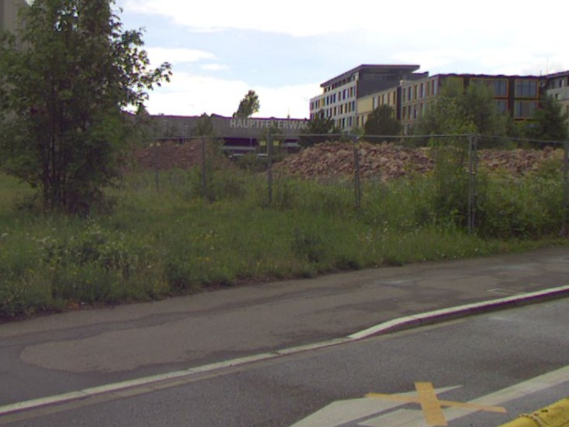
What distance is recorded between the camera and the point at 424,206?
16229 millimetres

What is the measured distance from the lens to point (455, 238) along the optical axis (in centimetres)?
1436

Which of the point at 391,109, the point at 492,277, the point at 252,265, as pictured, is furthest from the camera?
the point at 391,109

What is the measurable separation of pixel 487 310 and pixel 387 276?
1884 mm

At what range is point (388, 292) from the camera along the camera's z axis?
391 inches

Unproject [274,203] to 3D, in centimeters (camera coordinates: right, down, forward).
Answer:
(-30, -23, 2100)

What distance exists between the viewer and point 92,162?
15.9 metres

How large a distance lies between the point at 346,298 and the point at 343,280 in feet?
4.33

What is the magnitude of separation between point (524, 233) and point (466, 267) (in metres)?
4.63

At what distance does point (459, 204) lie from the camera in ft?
51.6

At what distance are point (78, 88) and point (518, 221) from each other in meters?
8.71

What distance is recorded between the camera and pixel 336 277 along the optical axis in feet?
35.4

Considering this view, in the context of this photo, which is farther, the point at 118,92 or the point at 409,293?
the point at 118,92

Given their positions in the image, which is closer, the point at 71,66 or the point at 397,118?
the point at 71,66

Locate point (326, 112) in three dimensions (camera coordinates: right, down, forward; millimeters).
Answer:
(3755, -9145, 79778)

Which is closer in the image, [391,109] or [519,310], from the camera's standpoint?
[519,310]

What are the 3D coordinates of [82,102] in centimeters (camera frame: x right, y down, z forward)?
(-392, -208, 1580)

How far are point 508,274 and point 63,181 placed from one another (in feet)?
30.2

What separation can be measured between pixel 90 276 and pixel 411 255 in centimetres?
589

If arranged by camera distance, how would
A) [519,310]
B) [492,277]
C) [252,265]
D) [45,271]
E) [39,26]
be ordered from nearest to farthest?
[45,271], [519,310], [252,265], [492,277], [39,26]

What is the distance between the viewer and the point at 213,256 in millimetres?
10510

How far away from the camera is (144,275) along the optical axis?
30.1 ft

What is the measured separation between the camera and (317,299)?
9.21 meters
